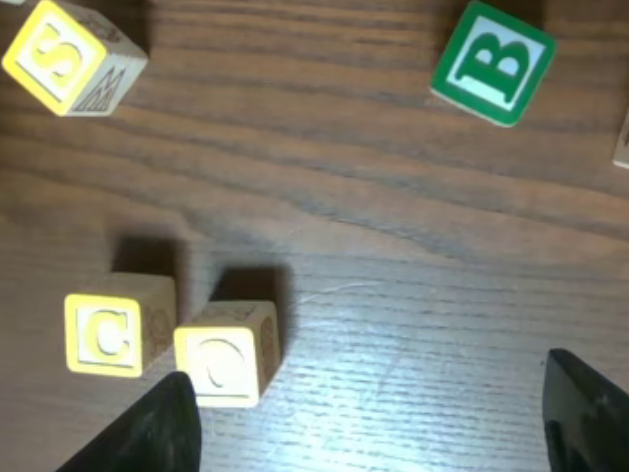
What is the forward (approach-axis) distance from the jaw tips to the plain yellow block at pixel (x=229, y=341)?
92 millimeters
Would the gripper have to move left or right to meet the plain yellow block at pixel (x=229, y=341)?
left
